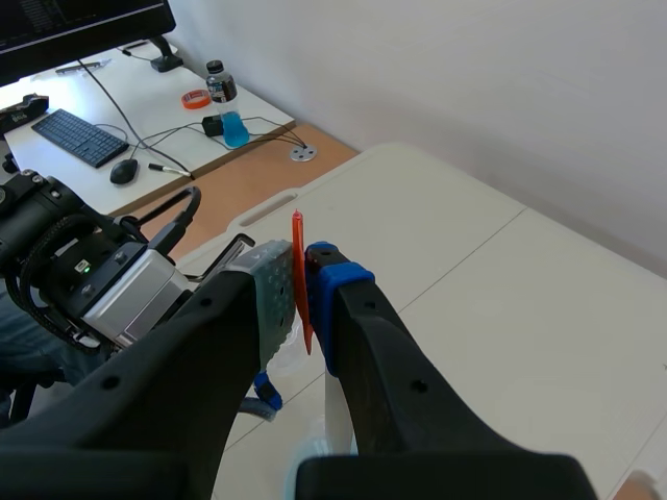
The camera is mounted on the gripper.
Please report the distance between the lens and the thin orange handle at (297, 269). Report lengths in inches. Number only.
4.9
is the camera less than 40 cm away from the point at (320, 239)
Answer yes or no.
No.
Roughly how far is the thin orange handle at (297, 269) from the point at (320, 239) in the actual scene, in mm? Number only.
455
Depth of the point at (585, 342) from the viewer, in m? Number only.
0.441
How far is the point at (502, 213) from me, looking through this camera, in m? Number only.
0.581
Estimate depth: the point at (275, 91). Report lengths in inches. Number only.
49.1
